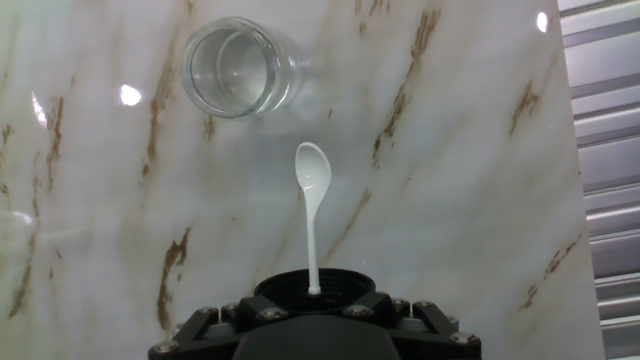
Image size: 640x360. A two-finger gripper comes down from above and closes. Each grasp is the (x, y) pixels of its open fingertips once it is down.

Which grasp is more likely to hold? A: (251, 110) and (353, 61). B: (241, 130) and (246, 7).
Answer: B

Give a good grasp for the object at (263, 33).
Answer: [[238, 5], [245, 132]]

